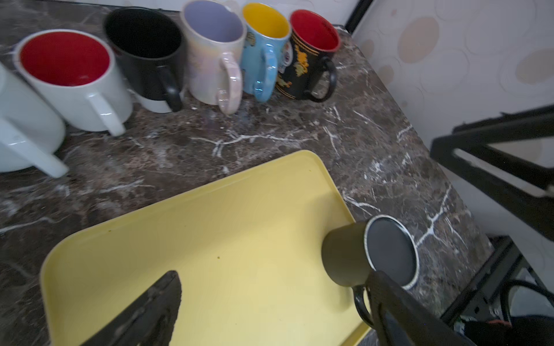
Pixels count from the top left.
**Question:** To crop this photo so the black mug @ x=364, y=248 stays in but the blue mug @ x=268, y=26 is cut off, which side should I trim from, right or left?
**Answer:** Left.

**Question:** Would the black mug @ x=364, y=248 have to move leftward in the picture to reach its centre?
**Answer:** Yes.

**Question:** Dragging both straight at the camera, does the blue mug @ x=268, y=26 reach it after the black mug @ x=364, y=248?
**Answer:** Yes.

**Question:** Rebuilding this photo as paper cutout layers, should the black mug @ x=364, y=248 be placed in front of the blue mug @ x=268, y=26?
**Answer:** Yes.

